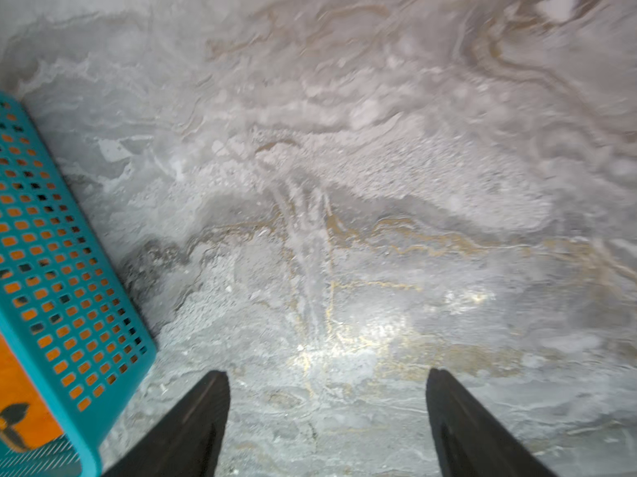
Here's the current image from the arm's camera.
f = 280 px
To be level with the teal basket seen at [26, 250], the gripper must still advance 4.8 in.
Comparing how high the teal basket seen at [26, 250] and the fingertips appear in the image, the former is higher.
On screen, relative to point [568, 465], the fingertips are higher.
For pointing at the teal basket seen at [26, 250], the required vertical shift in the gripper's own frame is down.
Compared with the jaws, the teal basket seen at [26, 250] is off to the left.
